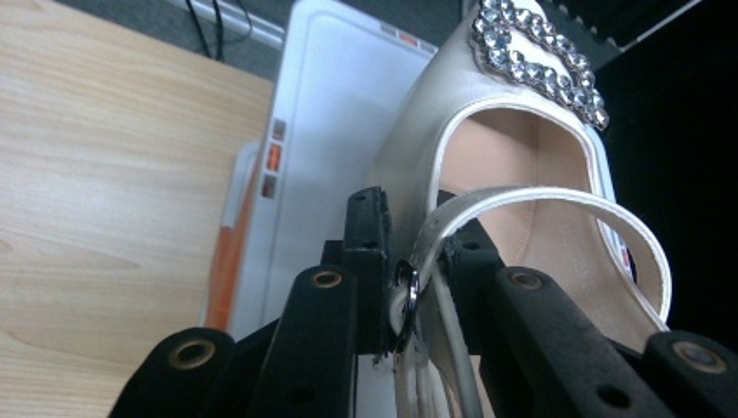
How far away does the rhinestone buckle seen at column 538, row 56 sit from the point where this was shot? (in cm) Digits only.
17.0
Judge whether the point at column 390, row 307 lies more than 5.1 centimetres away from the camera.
yes
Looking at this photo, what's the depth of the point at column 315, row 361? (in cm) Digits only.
5.5
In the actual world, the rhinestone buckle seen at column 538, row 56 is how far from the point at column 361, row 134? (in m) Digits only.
0.088
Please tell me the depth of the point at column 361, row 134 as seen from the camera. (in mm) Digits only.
181
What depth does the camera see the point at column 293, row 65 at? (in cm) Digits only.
17.5
